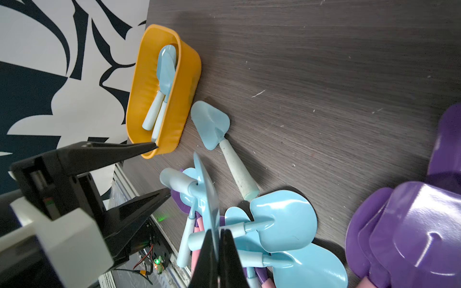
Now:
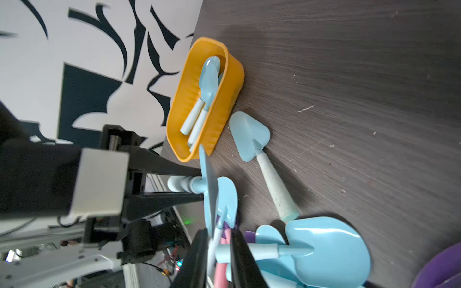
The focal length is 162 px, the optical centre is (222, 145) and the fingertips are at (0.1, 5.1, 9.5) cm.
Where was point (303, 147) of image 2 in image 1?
[259, 130]
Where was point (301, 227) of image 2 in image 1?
[263, 203]
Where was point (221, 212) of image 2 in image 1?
[192, 203]
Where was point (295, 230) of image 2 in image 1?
[257, 207]
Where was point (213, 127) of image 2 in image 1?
[175, 119]
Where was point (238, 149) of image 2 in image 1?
[201, 139]
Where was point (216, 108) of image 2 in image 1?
[175, 99]
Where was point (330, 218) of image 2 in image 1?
[285, 190]
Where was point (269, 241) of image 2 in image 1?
[236, 221]
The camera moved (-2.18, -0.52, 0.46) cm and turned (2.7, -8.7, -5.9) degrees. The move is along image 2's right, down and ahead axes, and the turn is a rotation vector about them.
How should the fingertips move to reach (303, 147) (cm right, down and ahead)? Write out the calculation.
Same point in image 1: (259, 130)
Lens distortion: small
Corrected for the turn = (259, 130) rotated by (-2.7, 8.7, 5.9) degrees = (287, 142)
Shift in x = 287 - 303 = -16 px
Pixels from centre = 287 - 222 = 65 px
Depth = (focal length × move right - pixels from centre × move ahead) / shift = (162 × (-2.18) - 65 × 0.46) / (-16) = (-353.16 - 29.9) / (-16) = -383.06 / (-16) = 23.9 cm
Right of the camera ≈ 12.2 cm
Down from the camera ≈ 0.4 cm
From the fingertips = (right, down, depth) - fingertips = (12.2, 0.4, 23.9) - (0.1, 5.1, 9.5) = (12.1, -4.7, 14.4) cm
Between the fingers? no
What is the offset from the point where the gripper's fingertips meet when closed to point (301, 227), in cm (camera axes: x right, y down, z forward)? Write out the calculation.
Same point in image 1: (263, 203)
Lens distortion: small
Corrected for the turn = (263, 203) rotated by (-2.7, 8.7, 5.9) degrees = (284, 220)
Shift in x = 284 - 301 = -17 px
Pixels from centre = 284 - 222 = 62 px
Depth = (focal length × move right - pixels from centre × move ahead) / shift = (162 × (-2.18) - 62 × 0.46) / (-17) = (-353.16 - 28.52) / (-17) = -381.68 / (-17) = 22.5 cm
Right of the camera ≈ 11.2 cm
Down from the camera ≈ 10.7 cm
From the fingertips = (right, down, depth) - fingertips = (11.2, 10.7, 22.5) - (0.1, 5.1, 9.5) = (11.1, 5.6, 13.0) cm
Between the fingers? no
